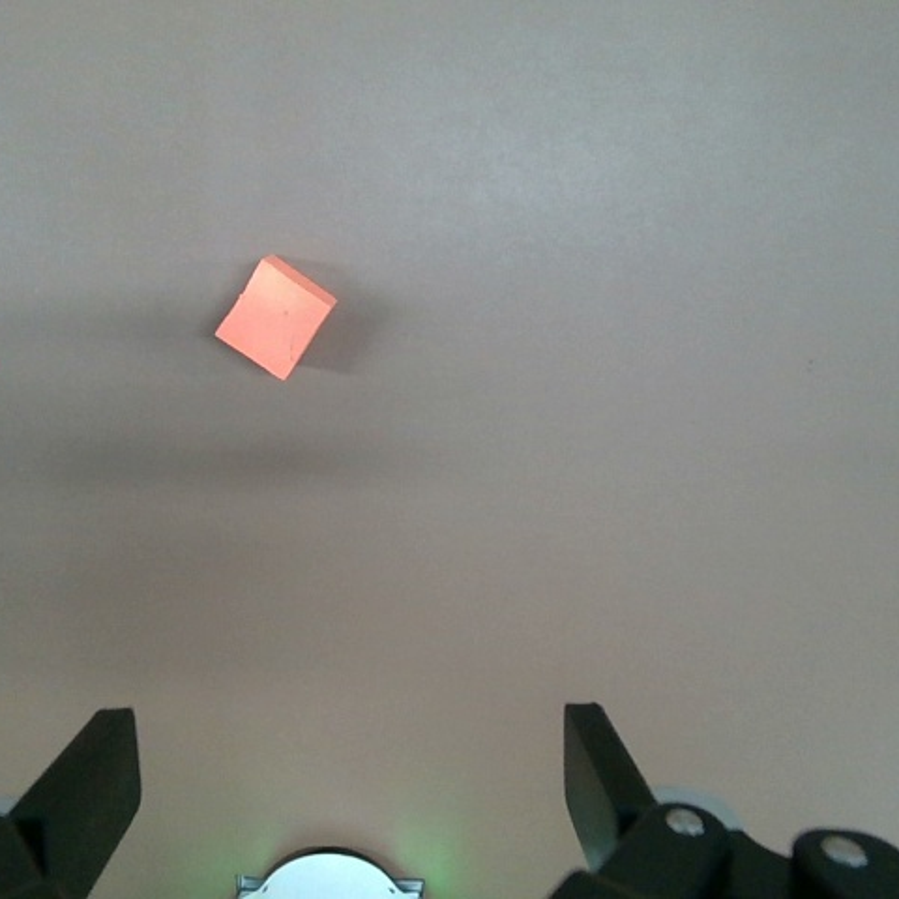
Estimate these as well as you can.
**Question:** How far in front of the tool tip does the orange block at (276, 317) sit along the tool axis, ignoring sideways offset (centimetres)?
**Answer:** 36.0 centimetres

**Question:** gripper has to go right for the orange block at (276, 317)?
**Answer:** No

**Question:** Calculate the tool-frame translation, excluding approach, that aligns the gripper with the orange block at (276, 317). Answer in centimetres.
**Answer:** Left 7.2 centimetres and up 11.3 centimetres

